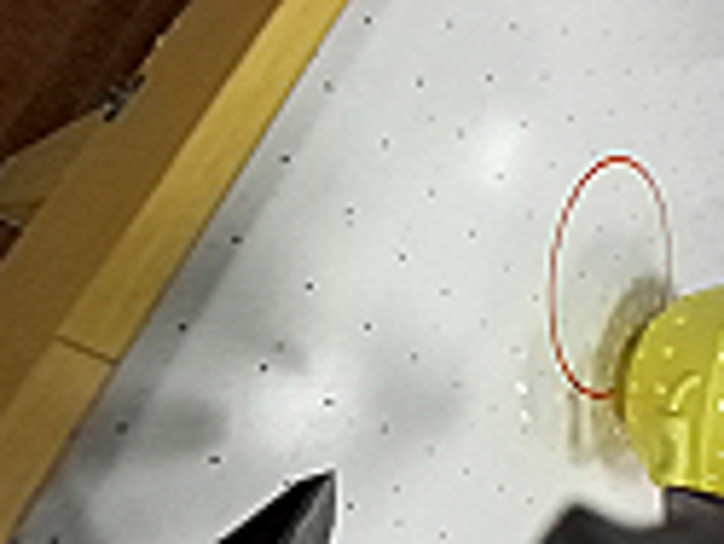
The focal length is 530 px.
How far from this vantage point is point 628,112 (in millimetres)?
261

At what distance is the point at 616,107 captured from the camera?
253mm

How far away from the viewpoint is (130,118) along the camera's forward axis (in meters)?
0.186

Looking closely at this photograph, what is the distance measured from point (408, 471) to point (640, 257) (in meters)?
0.183

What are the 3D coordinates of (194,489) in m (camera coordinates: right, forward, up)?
(-0.043, 0.139, -0.056)

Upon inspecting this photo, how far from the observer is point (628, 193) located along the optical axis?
0.266 metres

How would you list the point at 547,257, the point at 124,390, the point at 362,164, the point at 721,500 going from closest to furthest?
the point at 721,500 → the point at 124,390 → the point at 362,164 → the point at 547,257

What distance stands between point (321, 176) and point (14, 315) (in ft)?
0.295

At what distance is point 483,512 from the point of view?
21.2 centimetres

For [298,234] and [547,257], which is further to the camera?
[547,257]

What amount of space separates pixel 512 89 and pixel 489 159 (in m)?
0.032

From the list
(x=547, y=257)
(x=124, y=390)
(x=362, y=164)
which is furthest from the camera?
(x=547, y=257)

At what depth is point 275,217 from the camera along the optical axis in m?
0.147

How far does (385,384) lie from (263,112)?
0.096 m

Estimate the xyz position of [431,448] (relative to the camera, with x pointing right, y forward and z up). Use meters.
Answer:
(0.026, 0.191, -0.065)

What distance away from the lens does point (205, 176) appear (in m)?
0.117

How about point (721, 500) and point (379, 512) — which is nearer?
point (721, 500)

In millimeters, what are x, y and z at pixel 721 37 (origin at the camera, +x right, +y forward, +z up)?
(243, 336, 159)

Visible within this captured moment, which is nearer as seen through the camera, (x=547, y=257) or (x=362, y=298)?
(x=362, y=298)

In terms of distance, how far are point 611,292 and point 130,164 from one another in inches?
8.89

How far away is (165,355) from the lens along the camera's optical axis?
0.133 m

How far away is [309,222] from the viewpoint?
154 mm

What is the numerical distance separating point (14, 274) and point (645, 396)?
0.254 metres
